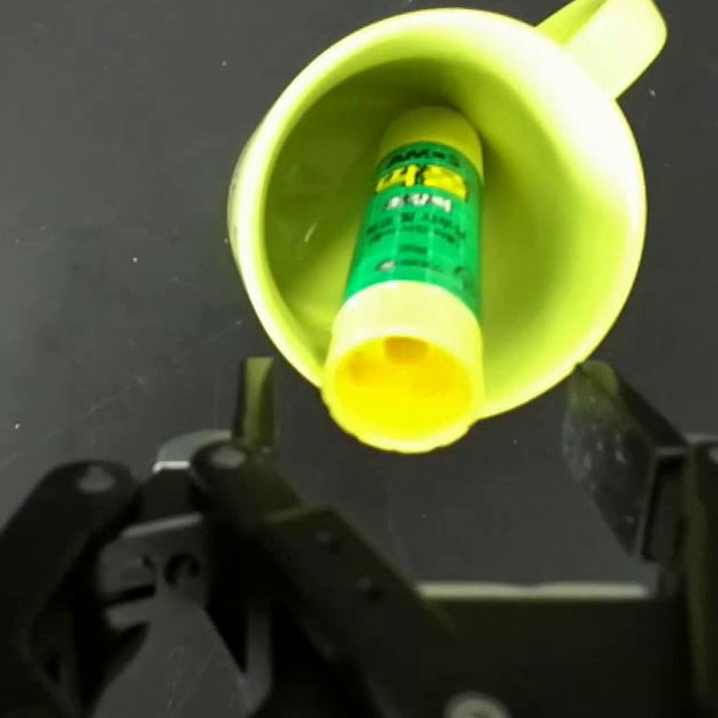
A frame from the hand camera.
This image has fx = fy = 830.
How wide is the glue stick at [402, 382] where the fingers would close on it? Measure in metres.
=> Close to 0.028 metres.
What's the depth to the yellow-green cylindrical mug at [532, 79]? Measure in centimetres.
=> It's about 17.9 centimetres away.
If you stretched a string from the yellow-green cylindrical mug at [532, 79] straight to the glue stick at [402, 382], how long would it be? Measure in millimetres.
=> Just about 73 millimetres.
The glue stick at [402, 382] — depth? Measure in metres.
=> Looks like 0.163 metres.
